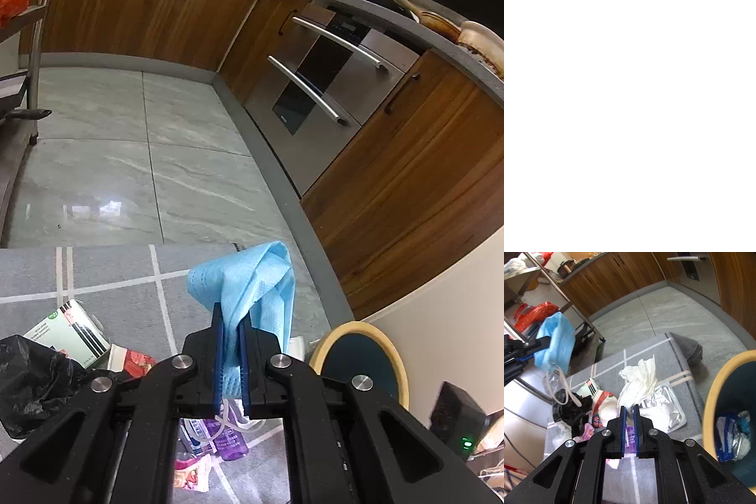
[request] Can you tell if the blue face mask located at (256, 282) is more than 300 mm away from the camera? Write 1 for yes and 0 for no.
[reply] 0
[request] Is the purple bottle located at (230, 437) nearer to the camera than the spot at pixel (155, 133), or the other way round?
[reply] The purple bottle located at (230, 437)
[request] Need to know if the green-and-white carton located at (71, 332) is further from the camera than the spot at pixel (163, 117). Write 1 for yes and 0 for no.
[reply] 0
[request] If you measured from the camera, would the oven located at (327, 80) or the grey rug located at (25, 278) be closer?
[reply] The grey rug
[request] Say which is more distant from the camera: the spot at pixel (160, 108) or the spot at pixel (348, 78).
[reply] The spot at pixel (160, 108)
